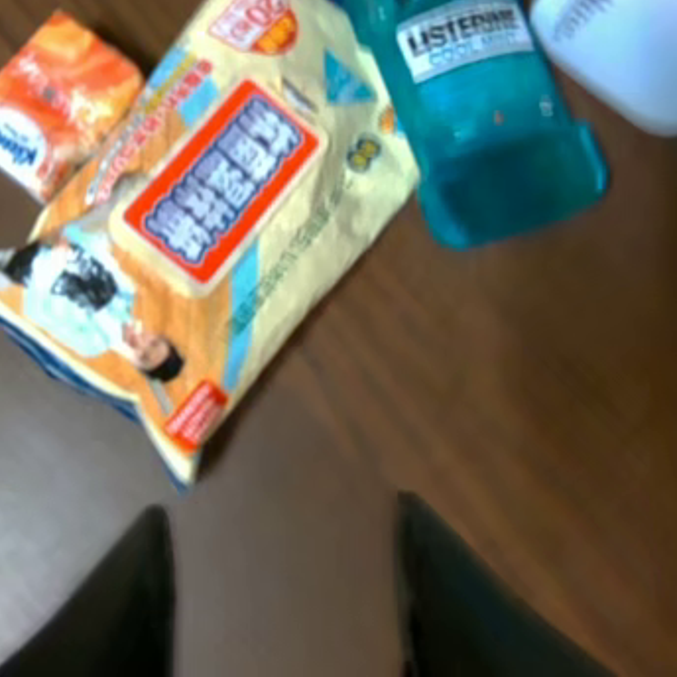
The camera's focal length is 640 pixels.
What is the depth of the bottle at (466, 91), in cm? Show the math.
Real span: about 6.5 cm
Edge pixels: (398, 117), (543, 63)
Span in pixels = sqrt((543 - 398)^2 + (117 - 63)^2) = 155 px
Distance from the camera = focal length * real span / span in pixels = 640 * 6.5 / 155 = 26.8 cm
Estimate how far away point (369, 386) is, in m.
0.285
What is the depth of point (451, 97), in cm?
26.1
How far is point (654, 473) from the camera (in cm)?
27.5
